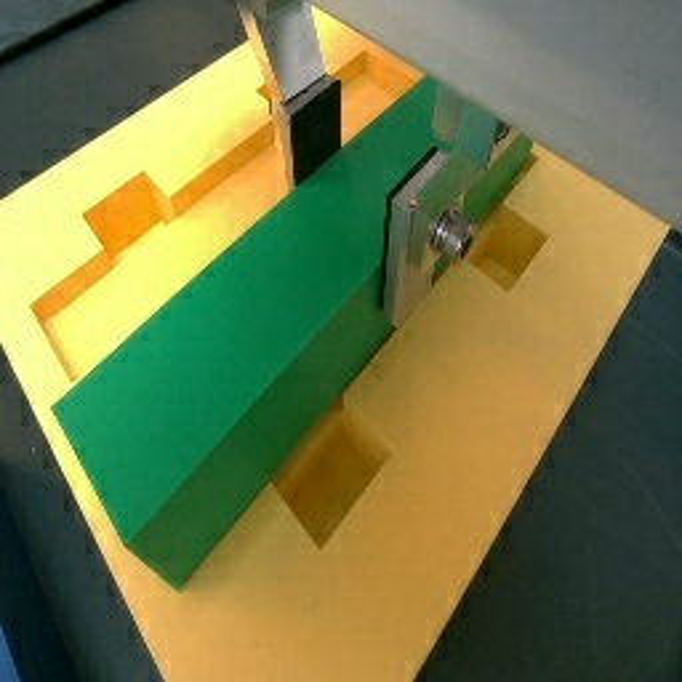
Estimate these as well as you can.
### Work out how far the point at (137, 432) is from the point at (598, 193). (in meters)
About 0.20 m

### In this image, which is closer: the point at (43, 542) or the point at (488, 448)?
The point at (488, 448)

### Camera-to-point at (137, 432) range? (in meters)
About 0.10 m

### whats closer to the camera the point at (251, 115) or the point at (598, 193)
The point at (598, 193)

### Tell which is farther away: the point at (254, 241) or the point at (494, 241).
The point at (494, 241)

